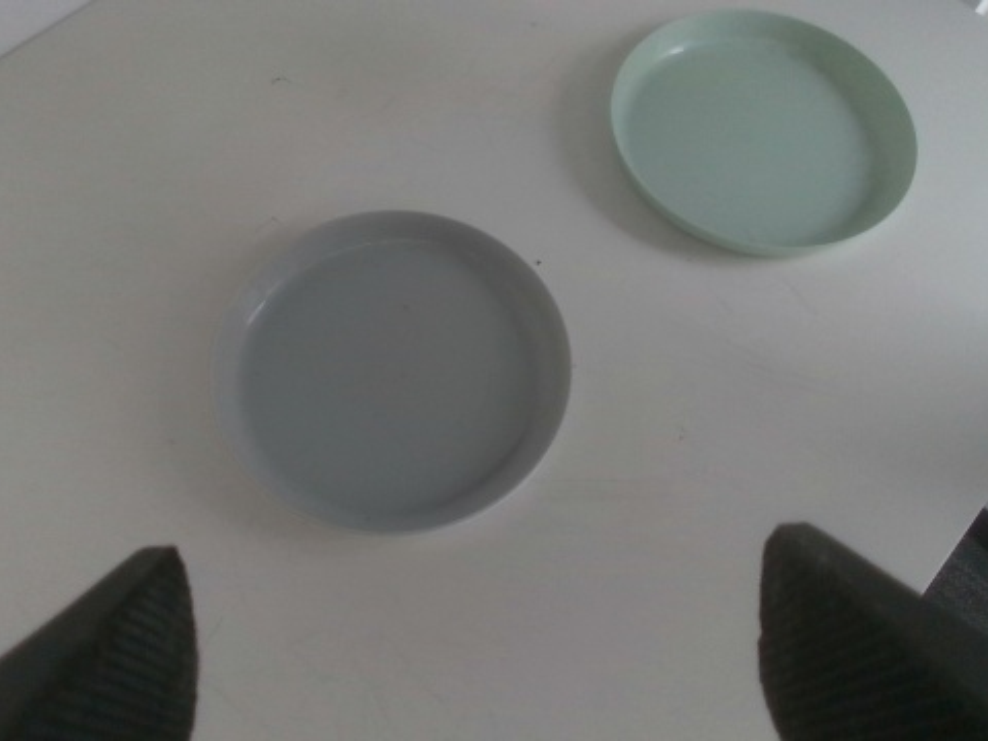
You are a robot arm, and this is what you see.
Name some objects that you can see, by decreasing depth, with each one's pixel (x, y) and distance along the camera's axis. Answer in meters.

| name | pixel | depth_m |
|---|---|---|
| light green plate | [756, 132] | 0.616 |
| gray plate | [385, 371] | 0.519 |

